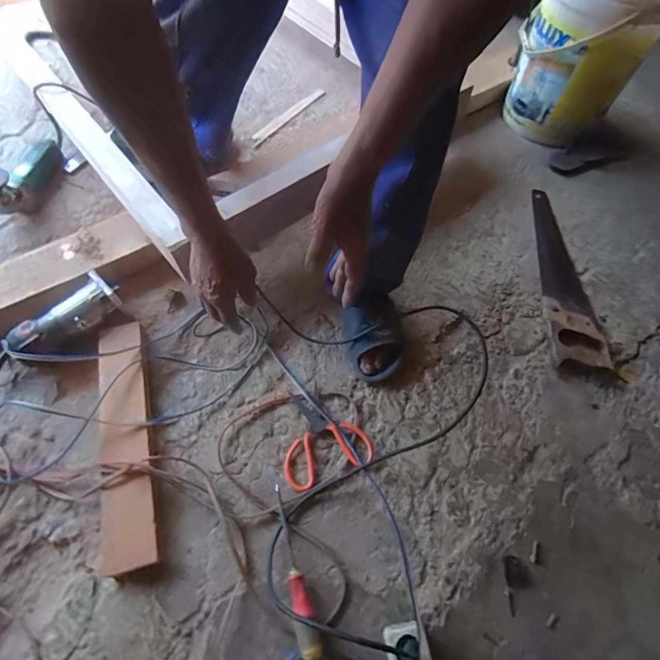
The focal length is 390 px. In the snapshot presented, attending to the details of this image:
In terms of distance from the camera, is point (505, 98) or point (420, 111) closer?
point (420, 111)

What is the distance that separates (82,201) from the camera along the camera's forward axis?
97.9cm

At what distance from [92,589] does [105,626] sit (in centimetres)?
5.5

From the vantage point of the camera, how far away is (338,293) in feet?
1.70

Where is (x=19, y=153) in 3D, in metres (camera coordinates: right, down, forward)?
(-0.819, -0.465, 1.040)

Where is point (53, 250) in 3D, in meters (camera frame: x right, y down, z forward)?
(-0.578, -0.166, 0.827)

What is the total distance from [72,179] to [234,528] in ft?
3.10

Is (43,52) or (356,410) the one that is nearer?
(356,410)

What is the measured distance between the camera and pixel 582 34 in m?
0.87

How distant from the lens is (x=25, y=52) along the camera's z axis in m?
1.24

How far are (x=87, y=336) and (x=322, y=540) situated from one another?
57.9cm

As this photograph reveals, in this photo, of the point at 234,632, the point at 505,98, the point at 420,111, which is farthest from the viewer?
the point at 505,98

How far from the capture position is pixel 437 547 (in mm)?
635

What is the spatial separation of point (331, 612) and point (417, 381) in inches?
16.22

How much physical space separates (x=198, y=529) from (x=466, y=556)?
434mm

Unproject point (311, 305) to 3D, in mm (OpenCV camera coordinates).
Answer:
(-40, -53, 858)

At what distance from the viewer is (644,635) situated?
60.3cm

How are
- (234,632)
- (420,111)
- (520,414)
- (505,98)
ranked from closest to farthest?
(420,111) → (234,632) → (520,414) → (505,98)

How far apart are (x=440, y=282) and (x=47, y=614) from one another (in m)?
0.91

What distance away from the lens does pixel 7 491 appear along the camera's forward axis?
2.166ft

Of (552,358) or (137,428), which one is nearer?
(137,428)

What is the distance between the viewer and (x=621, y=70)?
965 millimetres

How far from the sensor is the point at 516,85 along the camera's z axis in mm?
1066
